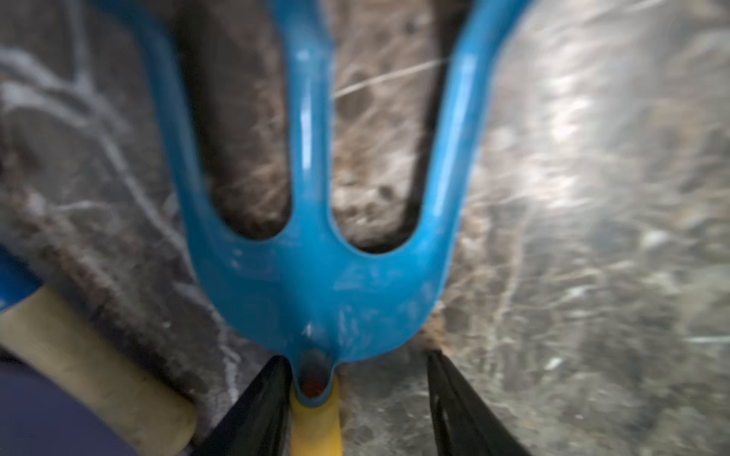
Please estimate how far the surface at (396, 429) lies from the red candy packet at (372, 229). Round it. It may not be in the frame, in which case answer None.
None
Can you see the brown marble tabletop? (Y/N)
Y
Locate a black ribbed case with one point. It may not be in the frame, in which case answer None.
None
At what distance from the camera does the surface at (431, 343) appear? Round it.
4 inches
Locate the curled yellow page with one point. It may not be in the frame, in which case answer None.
None
